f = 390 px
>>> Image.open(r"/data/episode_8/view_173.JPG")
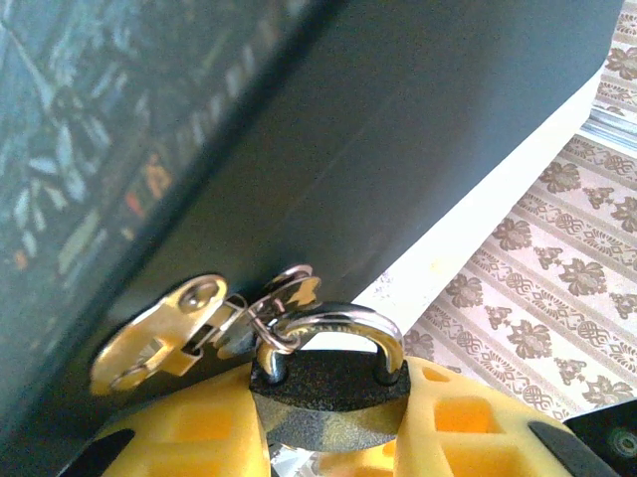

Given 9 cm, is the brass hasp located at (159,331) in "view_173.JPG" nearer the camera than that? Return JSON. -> {"answer": true}
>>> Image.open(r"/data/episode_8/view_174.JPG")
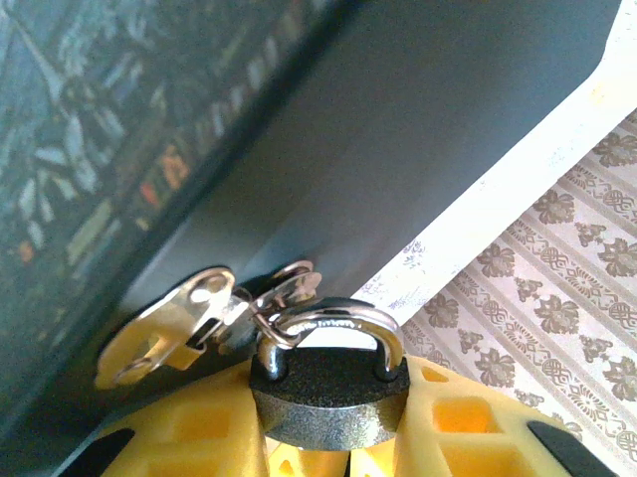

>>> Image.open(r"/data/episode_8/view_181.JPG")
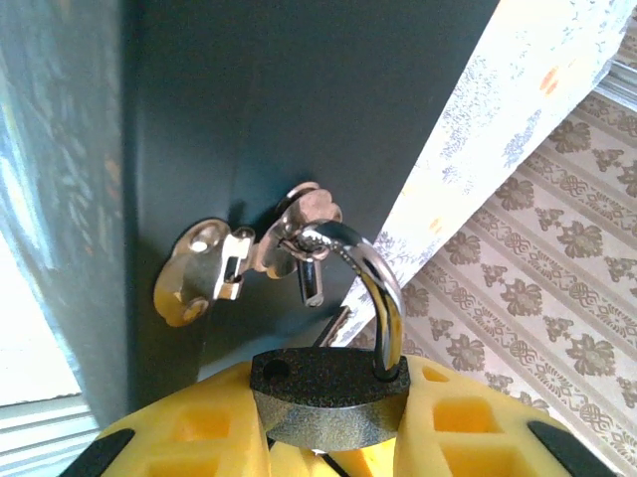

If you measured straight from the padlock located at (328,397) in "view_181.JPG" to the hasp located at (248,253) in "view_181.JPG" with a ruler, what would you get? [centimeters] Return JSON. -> {"answer_cm": 3}
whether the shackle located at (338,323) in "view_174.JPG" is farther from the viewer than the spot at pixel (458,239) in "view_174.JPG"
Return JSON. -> {"answer": false}
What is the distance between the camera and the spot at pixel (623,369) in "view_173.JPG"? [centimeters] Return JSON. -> {"answer_cm": 60}
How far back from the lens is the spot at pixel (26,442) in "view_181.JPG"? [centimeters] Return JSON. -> {"answer_cm": 27}
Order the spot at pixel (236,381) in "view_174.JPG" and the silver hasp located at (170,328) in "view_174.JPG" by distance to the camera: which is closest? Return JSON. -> {"answer": "silver hasp located at (170,328) in \"view_174.JPG\""}
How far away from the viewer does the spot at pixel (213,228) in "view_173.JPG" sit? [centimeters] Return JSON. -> {"answer_cm": 5}
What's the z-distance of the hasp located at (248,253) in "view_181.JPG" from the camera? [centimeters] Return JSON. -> {"answer_cm": 6}
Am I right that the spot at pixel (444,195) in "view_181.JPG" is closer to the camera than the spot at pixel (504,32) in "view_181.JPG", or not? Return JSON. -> {"answer": false}
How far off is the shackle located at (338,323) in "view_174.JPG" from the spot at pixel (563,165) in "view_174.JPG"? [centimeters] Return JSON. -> {"answer_cm": 69}
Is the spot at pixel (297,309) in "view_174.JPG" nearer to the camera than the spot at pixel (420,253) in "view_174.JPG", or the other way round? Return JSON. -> {"answer": "spot at pixel (297,309) in \"view_174.JPG\""}
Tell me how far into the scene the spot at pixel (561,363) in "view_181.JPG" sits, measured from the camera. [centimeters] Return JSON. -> {"answer_cm": 64}
